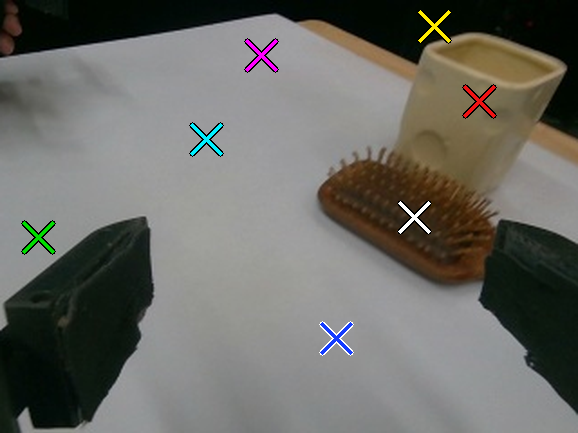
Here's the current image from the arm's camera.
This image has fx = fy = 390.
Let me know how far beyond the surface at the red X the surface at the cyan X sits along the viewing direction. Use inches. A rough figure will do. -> 4 inches
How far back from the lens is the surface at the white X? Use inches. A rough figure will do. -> 11 inches
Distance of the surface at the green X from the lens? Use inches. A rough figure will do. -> 11 inches
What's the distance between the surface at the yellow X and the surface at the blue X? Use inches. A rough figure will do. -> 61 inches
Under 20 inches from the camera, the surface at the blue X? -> yes
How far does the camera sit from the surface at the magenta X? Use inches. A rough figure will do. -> 21 inches
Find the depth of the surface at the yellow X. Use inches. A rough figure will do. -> 58 inches
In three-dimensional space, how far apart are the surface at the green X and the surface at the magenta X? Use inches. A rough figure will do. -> 15 inches
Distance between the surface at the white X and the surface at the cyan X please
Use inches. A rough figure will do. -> 8 inches
